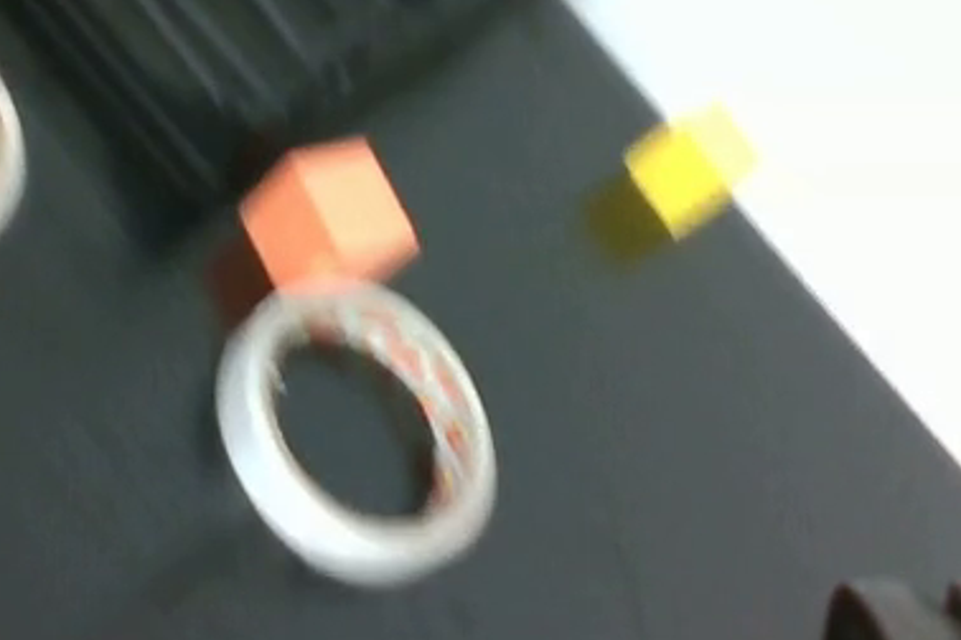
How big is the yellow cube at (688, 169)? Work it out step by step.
Real span ≈ 5.0 cm
Opposite edges: (645, 200), (740, 132)
Apparent span = sqrt((740 - 645)^2 + (200 - 132)^2) = 117 px
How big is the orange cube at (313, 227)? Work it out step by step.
Real span ≈ 5.2 cm
Opposite edges: (257, 256), (393, 187)
Apparent span = sqrt((393 - 257)^2 + (256 - 187)^2) = 153 px
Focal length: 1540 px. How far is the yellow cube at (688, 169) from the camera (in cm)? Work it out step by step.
Distance from the camera = focal length * real span / apparent span = 1540 * 5.0 / 117 = 65.8 cm
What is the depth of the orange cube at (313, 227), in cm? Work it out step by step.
Distance from the camera = focal length * real span / apparent span = 1540 * 5.2 / 153 = 52.3 cm
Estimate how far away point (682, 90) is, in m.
0.731
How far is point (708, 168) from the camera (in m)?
0.648
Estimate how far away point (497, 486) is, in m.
0.538
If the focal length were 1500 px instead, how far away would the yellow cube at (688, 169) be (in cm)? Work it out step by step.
Distance from the camera = focal length * real span / apparent span = 1500 * 5.0 / 117 = 64.1 cm
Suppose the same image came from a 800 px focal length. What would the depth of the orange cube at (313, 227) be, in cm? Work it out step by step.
Distance from the camera = focal length * real span / apparent span = 800 * 5.2 / 153 = 27.2 cm
